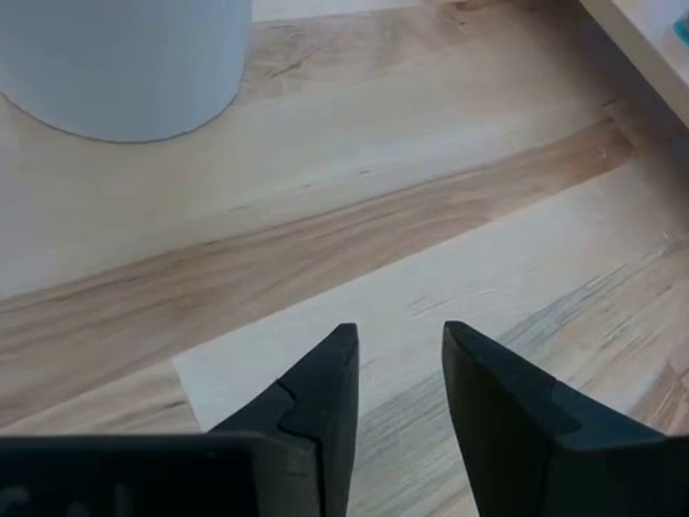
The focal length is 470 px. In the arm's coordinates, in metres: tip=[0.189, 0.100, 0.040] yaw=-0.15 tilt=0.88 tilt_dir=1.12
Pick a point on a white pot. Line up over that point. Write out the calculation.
White pot: at (118, 69)
Where the gripper would land: (338, 387)
Offset right in the picture ≈ -0.078 m
Offset up in the picture ≈ 0.077 m
Picture right, in the arm's axes = (cos(yaw), sin(yaw)) = (cos(-0.15), sin(-0.15)) = (0.989, -0.149)
Picture up, in the arm's axes = (-sin(yaw), cos(yaw)) = (0.149, 0.989)
Move = offset right × picture right + offset up × picture up = -0.078 × (0.989, -0.149) + 0.077 × (0.149, 0.989) = (-0.066, 0.088) m
New position = tip + move = (0.189, 0.100) + (-0.066, 0.088) = (0.123, 0.188) m
Distance to move = √((-0.066)² + 0.088²) = 0.110 m
Already lined up (within 0.02 m)? 0.110 ≥ 0.02, so no
